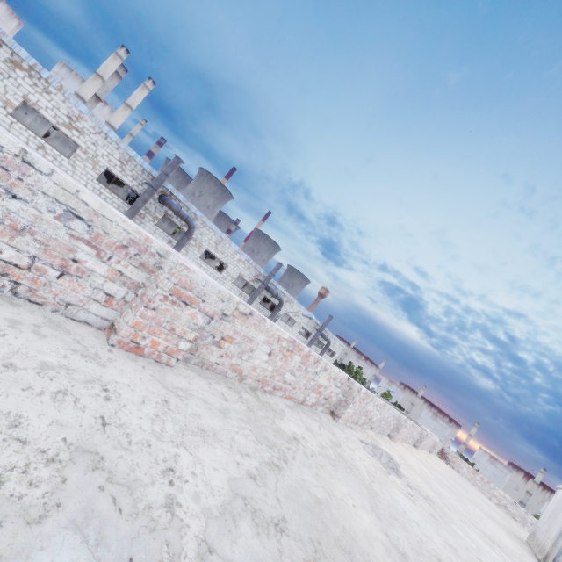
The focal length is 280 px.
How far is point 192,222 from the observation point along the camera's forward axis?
21.1 meters

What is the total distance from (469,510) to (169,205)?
21087 millimetres

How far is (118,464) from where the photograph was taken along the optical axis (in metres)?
1.25

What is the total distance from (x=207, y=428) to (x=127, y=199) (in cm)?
3966

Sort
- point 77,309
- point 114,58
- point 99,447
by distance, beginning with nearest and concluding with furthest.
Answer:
point 99,447
point 77,309
point 114,58

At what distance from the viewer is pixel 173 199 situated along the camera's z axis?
20844 millimetres

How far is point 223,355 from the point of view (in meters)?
3.05

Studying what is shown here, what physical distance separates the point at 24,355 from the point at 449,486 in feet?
36.5

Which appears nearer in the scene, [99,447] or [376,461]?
[99,447]

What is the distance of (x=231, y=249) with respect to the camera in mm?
25609

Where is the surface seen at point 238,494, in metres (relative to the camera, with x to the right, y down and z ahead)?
(-0.25, 1.23, 1.62)

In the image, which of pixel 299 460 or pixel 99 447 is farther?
pixel 299 460

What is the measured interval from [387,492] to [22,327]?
170 inches

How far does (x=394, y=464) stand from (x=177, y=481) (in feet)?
16.2

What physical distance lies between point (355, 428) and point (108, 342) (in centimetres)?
568

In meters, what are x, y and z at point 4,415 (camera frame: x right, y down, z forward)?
(-1.07, 0.52, 1.08)

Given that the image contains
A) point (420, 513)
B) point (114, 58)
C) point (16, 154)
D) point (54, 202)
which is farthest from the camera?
point (114, 58)

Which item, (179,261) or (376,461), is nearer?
(179,261)

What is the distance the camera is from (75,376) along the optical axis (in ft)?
5.05

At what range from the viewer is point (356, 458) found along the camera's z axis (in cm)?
405

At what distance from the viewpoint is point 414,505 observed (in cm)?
403

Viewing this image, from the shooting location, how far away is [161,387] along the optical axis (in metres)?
2.05

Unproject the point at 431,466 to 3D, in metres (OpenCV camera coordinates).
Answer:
(5.33, 6.57, 9.95)
